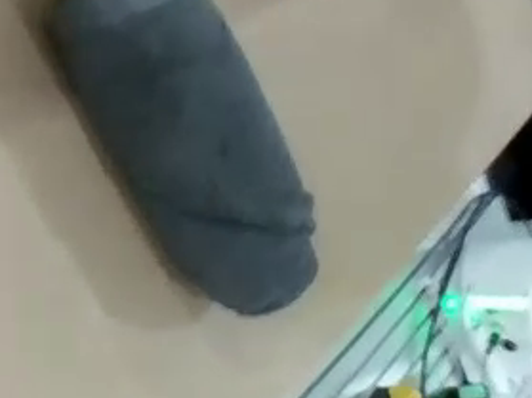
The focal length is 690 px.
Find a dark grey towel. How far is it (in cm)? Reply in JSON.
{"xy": [157, 71], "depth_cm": 31.7}
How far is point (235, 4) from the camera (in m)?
0.437
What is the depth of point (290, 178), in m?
0.353
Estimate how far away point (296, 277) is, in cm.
36.4
